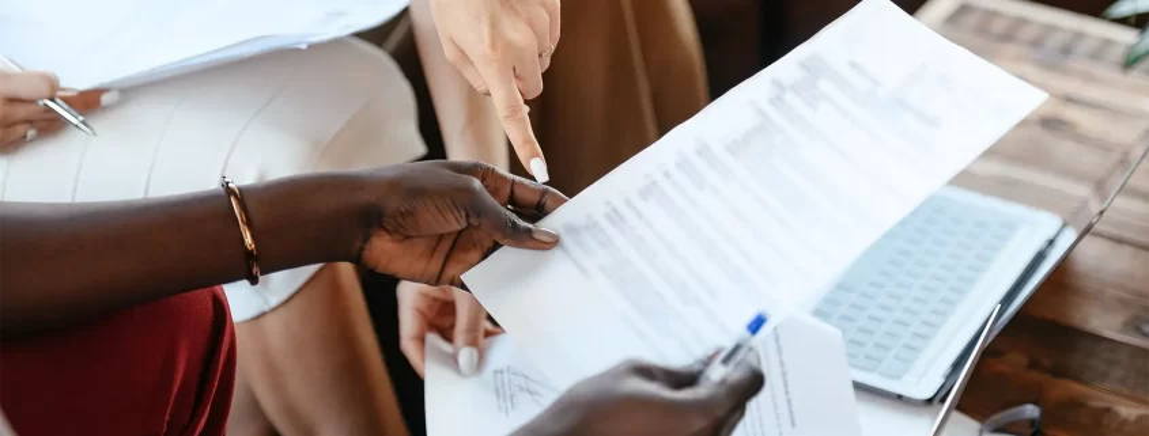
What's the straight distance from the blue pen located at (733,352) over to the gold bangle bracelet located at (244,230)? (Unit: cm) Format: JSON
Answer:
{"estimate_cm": 29.7}
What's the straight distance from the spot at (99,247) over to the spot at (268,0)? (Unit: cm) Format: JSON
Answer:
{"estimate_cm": 29.5}
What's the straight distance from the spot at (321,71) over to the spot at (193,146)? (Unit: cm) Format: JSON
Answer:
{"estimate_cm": 11.8}
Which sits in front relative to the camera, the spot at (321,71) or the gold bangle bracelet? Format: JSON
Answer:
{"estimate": "gold bangle bracelet"}
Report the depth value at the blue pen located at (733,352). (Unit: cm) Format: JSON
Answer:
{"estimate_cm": 82.1}
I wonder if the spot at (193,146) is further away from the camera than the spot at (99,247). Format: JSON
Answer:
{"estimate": true}
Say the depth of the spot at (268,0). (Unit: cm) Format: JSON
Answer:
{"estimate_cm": 111.6}
